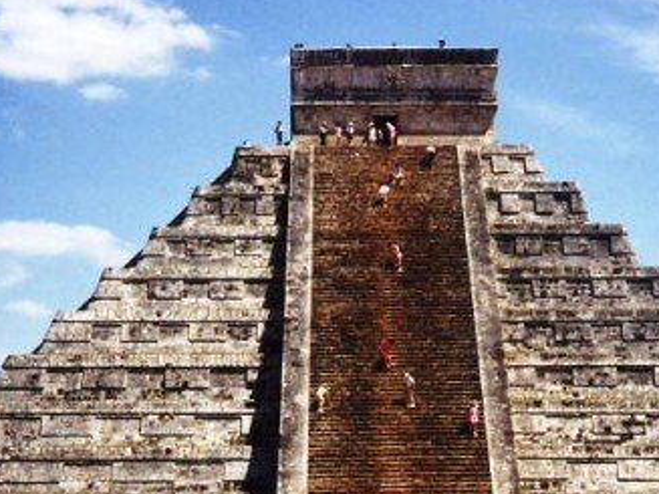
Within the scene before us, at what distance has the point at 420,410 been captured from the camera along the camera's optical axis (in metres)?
28.5

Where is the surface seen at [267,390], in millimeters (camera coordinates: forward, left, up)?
(30400, 1436, -3302)

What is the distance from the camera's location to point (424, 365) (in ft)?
97.5

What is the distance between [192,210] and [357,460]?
11.0m

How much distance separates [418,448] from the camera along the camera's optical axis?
90.2ft

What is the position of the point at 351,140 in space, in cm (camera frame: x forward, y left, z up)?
(3901, -66, 315)

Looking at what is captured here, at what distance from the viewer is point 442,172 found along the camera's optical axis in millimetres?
36136

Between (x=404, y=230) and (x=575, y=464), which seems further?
(x=404, y=230)

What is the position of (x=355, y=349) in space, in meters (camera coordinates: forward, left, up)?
(30.09, -0.60, -2.35)

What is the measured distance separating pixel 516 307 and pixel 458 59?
10.4 m

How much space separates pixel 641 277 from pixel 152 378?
12398 millimetres

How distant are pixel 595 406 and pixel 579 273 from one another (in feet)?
14.9

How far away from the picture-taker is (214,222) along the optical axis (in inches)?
1393

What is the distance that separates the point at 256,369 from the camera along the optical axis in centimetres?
3081

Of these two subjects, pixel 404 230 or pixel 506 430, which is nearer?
pixel 506 430

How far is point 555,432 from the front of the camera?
2927 cm

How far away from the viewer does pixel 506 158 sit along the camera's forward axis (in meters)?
37.7

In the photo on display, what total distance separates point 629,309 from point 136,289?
1224 cm

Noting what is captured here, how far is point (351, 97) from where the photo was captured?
39.7 metres

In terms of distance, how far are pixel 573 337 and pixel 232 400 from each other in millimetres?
8319
